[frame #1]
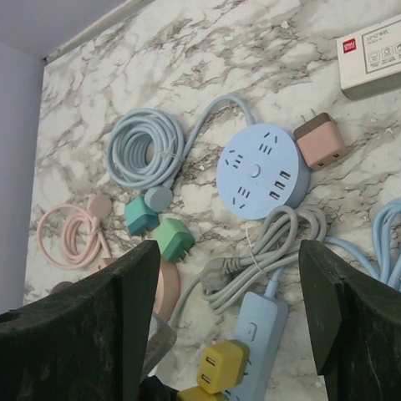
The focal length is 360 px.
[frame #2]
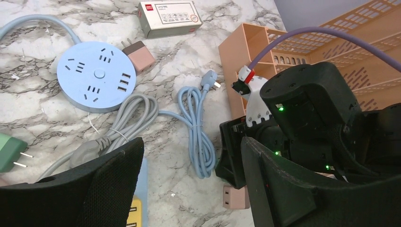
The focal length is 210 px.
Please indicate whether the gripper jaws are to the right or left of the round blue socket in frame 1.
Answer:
Left.
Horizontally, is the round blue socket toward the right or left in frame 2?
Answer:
Left.
